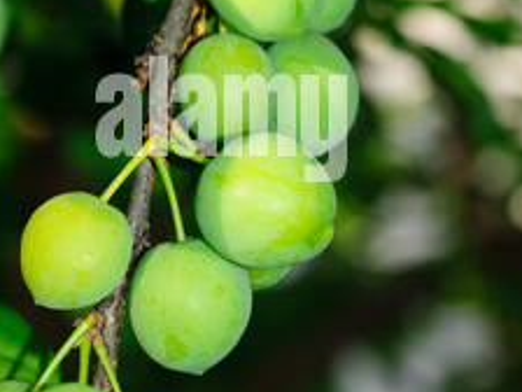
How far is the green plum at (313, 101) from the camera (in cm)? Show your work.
Edges: (317, 35), (317, 154)
Actual size ≈ 2.5 cm
Size in pixels = 154 - 35 = 119 px
Focal length ≈ 2290 px
Depth = focal length * actual size / size in pixels = 2290 * 2.5 / 119 = 48.1 cm
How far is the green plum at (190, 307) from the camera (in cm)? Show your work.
Edges: (190, 240), (190, 374)
Actual size ≈ 2.7 cm
Size in pixels = 374 - 240 = 134 px
Depth = focal length * actual size / size in pixels = 2290 * 2.7 / 134 = 46.1 cm
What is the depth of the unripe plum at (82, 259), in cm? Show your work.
Edges: (76, 192), (76, 311)
Actual size ≈ 2.4 cm
Size in pixels = 311 - 192 = 119 px
Depth = focal length * actual size / size in pixels = 2290 * 2.4 / 119 = 46.2 cm
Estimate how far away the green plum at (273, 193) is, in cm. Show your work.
Edges: (194, 201), (336, 201)
Actual size ≈ 2.9 cm
Size in pixels = 336 - 194 = 142 px
Depth = focal length * actual size / size in pixels = 2290 * 2.9 / 142 = 46.8 cm
